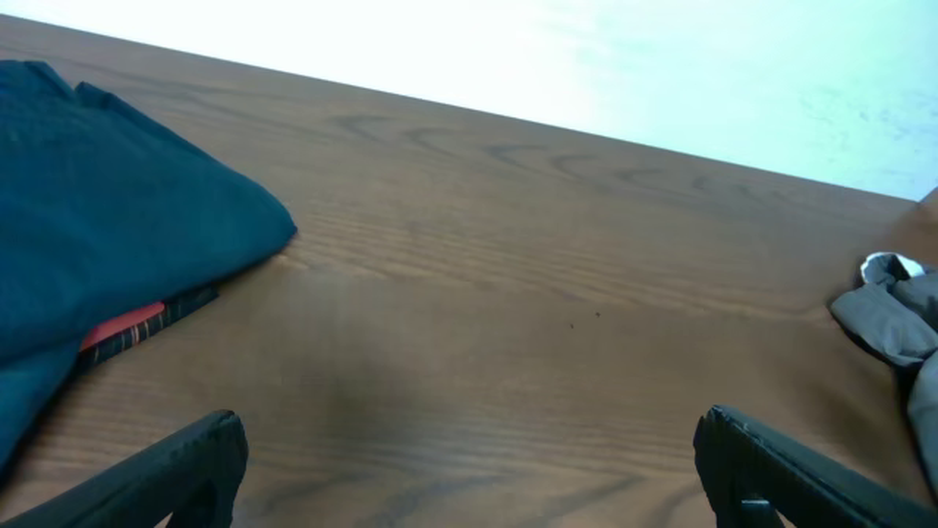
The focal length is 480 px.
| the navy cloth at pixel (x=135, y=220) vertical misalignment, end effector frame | Down by 4.2 centimetres. |
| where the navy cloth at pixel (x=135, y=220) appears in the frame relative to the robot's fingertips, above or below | Above. |
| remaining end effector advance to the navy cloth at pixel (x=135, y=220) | 22.9 centimetres. |
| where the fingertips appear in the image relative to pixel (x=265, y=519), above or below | Above. |
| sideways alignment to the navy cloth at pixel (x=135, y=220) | Left by 22.9 centimetres. |
